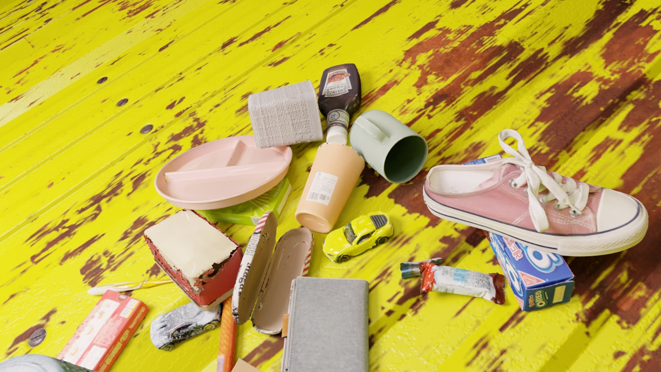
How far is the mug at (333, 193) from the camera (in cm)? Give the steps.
Opposite edges: (347, 145), (306, 227)
Physical size ≈ 13.8 cm
Apparent size = √((347 - 306)² + (227 - 145)²) = 92 px
Focal length ≈ 470 px
Distance from the camera = focal length · physical size / apparent size = 470 · 13.8 / 92 = 70.5 cm
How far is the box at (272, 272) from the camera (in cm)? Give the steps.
Opposite edges: (303, 226), (259, 332)
Physical size ≈ 15.4 cm
Apparent size = √((303 - 259)² + (332 - 226)²) = 115 px
Distance from the camera = focal length · physical size / apparent size = 470 · 15.4 / 115 = 62.9 cm
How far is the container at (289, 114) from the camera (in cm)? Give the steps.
Opposite edges: (251, 124), (318, 109)
Physical size ≈ 12.0 cm
Apparent size = √((318 - 251)² + (124 - 109)²) = 69 px
Distance from the camera = focal length · physical size / apparent size = 470 · 12.0 / 69 = 81.7 cm
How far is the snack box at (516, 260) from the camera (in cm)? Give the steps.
Opposite edges: (482, 158), (553, 305)
Physical size ≈ 20.5 cm
Apparent size = √((553 - 482)² + (305 - 158)²) = 163 px
Distance from the camera = focal length · physical size / apparent size = 470 · 20.5 / 163 = 59.1 cm
